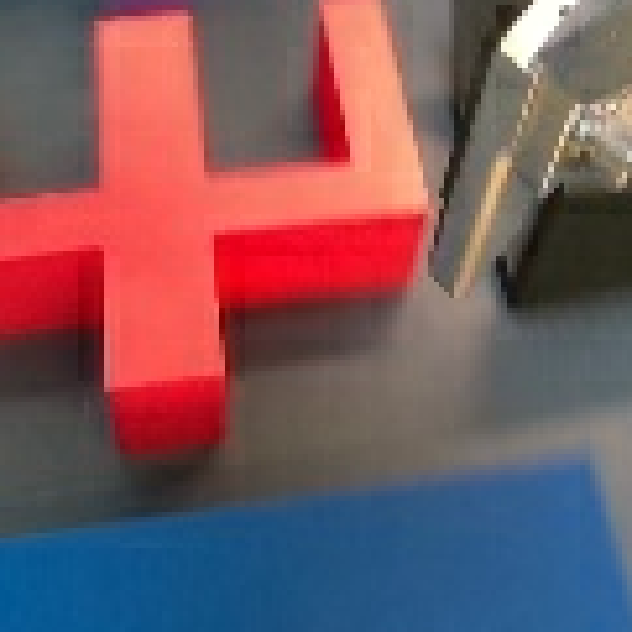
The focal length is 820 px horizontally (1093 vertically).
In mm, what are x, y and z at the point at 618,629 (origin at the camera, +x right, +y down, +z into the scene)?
(64, 50, 187)

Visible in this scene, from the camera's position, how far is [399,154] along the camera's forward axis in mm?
242

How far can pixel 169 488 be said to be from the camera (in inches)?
8.92

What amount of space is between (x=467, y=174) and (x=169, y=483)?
125mm

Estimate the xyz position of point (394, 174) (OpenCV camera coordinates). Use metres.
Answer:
(0.022, -0.031, 0.239)

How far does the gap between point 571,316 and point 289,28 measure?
125 millimetres

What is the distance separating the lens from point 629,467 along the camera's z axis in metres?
0.245

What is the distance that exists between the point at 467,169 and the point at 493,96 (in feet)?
0.047

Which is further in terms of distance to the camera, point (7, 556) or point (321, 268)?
point (321, 268)

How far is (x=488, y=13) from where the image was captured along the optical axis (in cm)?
27.5

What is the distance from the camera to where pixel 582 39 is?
0.110 metres

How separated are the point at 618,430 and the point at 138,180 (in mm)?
149

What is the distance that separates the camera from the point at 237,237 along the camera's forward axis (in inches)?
8.99

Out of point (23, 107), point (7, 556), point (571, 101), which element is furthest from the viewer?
point (23, 107)

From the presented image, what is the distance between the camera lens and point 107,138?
0.233m

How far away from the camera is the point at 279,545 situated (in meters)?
0.186

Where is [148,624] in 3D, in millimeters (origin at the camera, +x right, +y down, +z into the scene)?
(-36, 49, 176)

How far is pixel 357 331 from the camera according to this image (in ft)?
0.829

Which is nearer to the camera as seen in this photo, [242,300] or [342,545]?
[342,545]

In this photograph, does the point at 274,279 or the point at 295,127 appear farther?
the point at 295,127

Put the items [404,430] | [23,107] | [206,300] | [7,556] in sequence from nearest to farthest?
[7,556], [206,300], [404,430], [23,107]

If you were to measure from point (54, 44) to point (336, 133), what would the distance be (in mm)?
110

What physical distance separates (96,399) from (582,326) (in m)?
0.148
